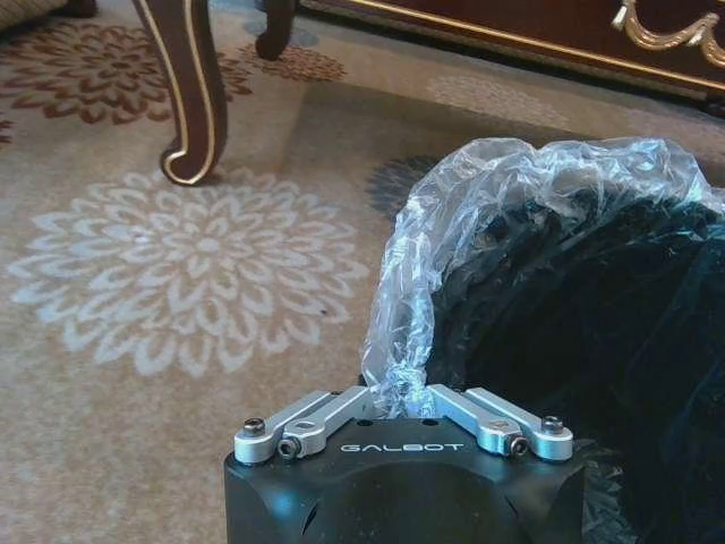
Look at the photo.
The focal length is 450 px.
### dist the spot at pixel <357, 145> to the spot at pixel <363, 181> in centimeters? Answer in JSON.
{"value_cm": 15.3}

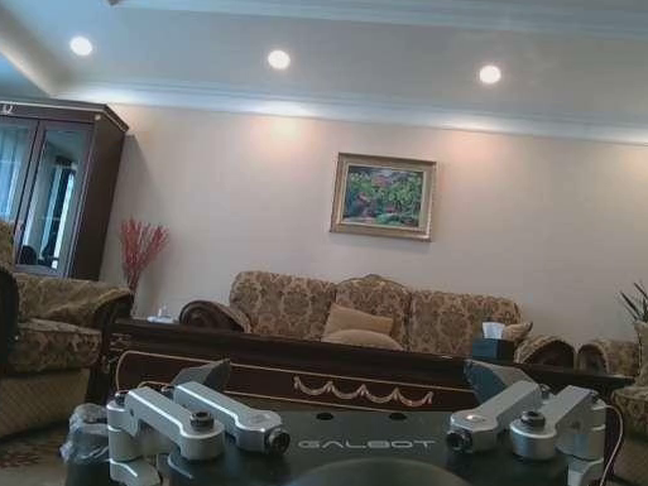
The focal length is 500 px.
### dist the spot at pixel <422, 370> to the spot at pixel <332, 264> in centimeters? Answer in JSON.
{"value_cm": 231.6}

